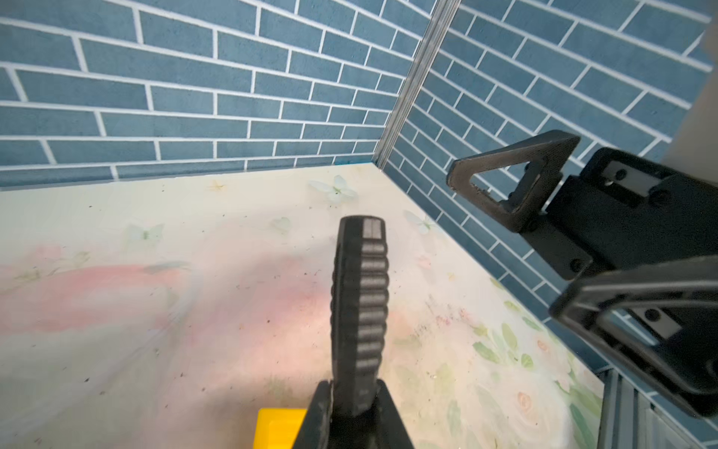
depth of the point at [638, 423] = 425 millimeters
camera depth of the point at [517, 131] = 534 millimeters
the point at [218, 309] z distance from camera = 313 millimeters
3D distance between the point at [416, 419] and the point at [638, 423] = 430 millimeters
the point at [416, 419] depth from viewpoint = 314 millimeters
the point at [155, 297] camera depth = 295 millimeters
spatial distance the point at [218, 309] to the point at [562, 150] = 354 millimeters
